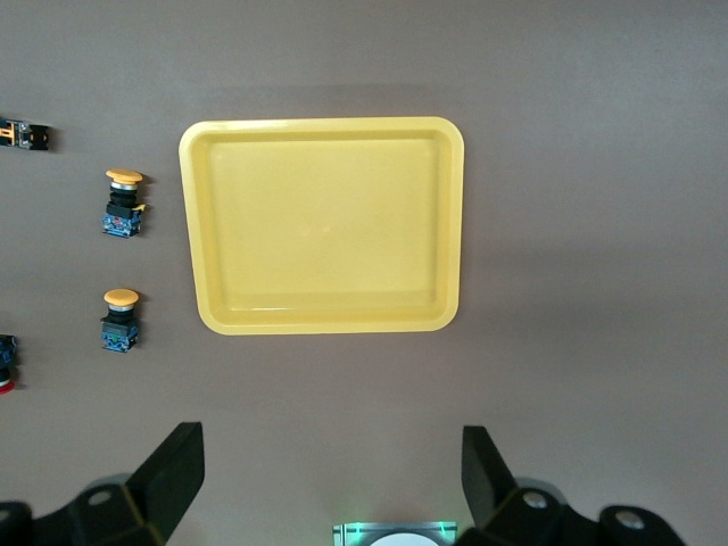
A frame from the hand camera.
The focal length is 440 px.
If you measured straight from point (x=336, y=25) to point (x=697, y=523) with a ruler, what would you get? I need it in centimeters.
approx. 90 cm
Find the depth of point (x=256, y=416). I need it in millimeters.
approx. 636 mm
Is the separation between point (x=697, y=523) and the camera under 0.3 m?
no
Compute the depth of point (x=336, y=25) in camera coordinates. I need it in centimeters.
approx. 50 cm
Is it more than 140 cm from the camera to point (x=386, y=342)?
no
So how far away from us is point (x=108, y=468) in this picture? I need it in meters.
approx. 0.66 m
